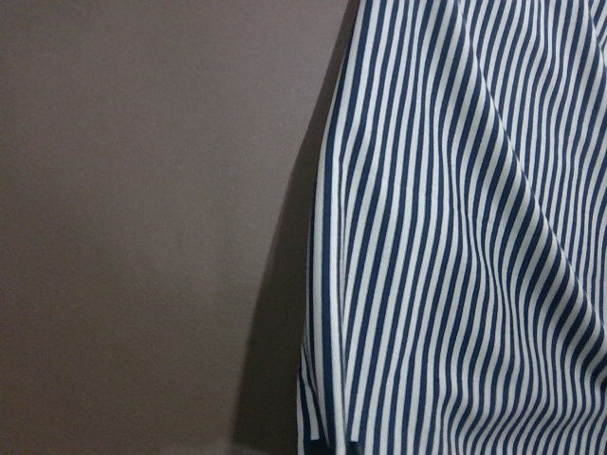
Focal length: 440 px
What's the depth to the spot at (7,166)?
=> 14.6 centimeters.
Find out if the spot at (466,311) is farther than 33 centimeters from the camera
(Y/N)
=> N.
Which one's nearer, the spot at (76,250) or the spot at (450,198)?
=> The spot at (76,250).
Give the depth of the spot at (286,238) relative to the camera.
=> 18.0 centimeters.
